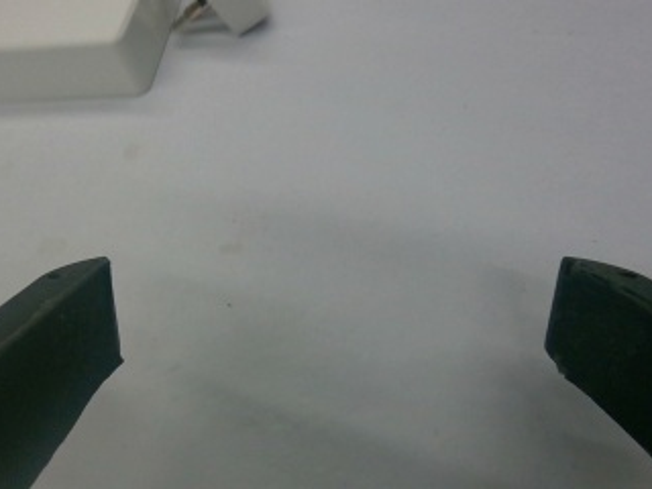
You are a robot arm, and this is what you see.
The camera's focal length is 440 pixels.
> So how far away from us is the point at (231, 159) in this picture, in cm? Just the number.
16.1
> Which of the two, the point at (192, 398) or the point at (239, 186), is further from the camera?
point at (239, 186)
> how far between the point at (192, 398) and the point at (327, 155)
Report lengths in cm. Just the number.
9.2
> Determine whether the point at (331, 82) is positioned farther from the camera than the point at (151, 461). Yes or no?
Yes.
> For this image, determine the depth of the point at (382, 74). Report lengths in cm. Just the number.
18.0
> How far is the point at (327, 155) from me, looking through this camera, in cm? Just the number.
15.8
